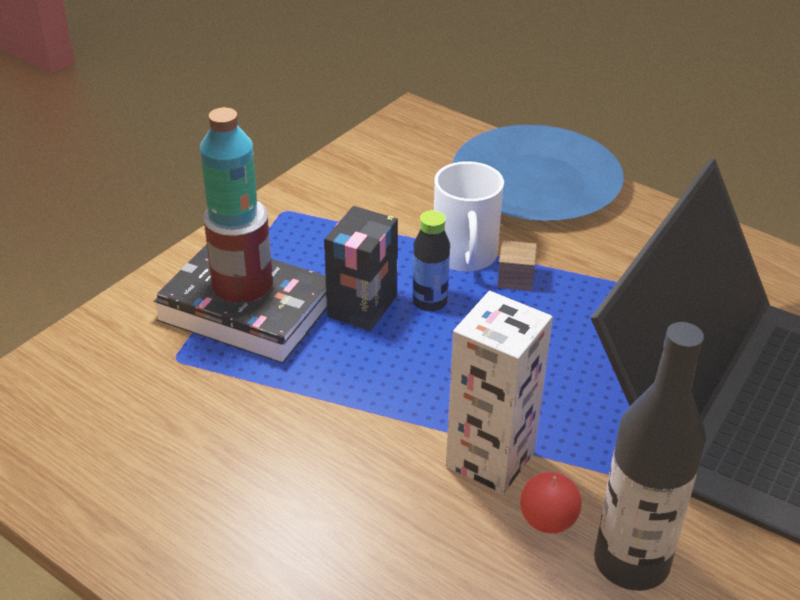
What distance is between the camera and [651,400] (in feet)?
3.171

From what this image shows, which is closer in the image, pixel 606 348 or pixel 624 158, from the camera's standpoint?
pixel 606 348

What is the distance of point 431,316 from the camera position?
4.582 ft

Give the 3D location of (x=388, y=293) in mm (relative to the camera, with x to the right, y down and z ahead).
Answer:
(-14, -8, 1391)

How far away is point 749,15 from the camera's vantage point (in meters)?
3.579

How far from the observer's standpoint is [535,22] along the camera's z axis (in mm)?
3526

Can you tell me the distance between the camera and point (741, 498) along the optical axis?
1164mm

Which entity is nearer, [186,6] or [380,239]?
[380,239]

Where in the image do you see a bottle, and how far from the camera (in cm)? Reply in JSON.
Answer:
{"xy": [653, 470], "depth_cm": 98.1}

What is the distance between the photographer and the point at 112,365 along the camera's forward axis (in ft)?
4.344

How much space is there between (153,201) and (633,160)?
4.044ft

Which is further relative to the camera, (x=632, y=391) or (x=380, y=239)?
(x=380, y=239)

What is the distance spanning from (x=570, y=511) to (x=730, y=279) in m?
0.389

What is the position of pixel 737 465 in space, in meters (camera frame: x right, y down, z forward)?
(0.360, 0.176, 1.197)

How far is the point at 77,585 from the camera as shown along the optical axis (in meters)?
1.096

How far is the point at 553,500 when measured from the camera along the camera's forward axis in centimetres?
110.8

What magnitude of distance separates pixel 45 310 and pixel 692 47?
81.69 inches

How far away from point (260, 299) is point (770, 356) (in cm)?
61.0
